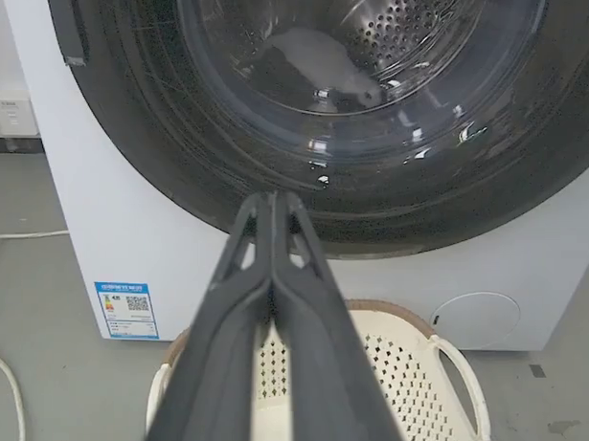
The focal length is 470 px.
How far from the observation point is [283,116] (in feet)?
1.584

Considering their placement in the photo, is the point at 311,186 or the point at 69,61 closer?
the point at 69,61

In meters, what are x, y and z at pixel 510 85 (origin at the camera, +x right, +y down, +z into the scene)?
(0.193, -0.120, 0.411)

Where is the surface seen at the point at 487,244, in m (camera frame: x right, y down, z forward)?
(0.218, 0.027, 0.541)

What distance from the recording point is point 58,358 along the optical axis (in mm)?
668

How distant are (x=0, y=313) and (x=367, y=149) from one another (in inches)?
24.96

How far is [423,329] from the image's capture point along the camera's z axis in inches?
21.13

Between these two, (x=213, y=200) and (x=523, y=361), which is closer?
(x=213, y=200)

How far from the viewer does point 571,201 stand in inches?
19.75

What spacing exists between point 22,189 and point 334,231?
0.827 meters

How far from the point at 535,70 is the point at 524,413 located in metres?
0.456

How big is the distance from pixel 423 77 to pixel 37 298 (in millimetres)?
676

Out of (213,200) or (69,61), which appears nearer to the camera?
(69,61)

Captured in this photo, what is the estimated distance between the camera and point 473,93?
1.453 ft

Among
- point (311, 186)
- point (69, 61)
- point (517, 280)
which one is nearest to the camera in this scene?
point (69, 61)

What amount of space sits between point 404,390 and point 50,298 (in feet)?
1.832

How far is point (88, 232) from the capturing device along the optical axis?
1.759 ft

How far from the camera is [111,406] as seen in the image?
0.617 metres

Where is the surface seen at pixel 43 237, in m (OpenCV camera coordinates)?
(-0.474, 0.034, 0.869)

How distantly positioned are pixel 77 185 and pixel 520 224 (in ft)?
1.596

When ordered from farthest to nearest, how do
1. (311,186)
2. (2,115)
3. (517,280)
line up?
(2,115)
(517,280)
(311,186)

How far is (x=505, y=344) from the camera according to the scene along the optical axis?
25.83 inches

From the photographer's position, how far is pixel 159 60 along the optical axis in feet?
1.306
